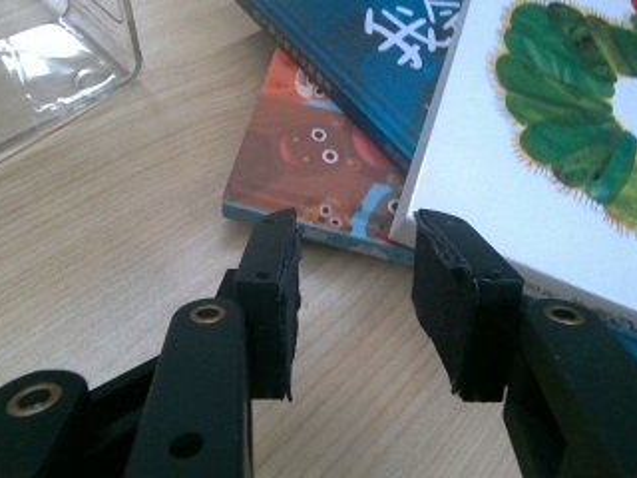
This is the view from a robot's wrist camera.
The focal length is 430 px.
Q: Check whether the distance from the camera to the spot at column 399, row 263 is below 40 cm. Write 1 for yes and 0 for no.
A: 1
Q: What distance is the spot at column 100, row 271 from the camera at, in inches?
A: 5.7 in
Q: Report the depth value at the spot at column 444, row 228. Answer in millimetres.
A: 93 mm
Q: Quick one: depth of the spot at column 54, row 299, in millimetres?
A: 138 mm
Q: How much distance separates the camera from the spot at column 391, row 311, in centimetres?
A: 15.5 cm
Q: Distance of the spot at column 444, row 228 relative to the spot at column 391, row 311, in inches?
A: 2.7 in
